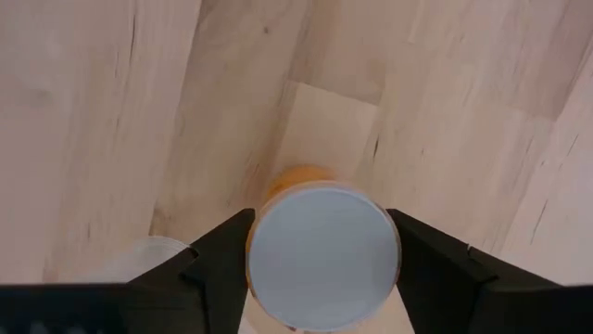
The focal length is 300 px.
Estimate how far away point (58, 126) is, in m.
0.138
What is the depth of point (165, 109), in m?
0.140
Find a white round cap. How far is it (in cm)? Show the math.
Location: (324, 254)
Edge pixels: (247, 257), (398, 257)
Span in the image = 398 - 247 = 151 px
Physical span ≈ 4.3 cm
Distance from the camera = focal length · physical span / span in the image = 300 · 4.3 / 151 = 8.5 cm
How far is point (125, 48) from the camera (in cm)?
13.5
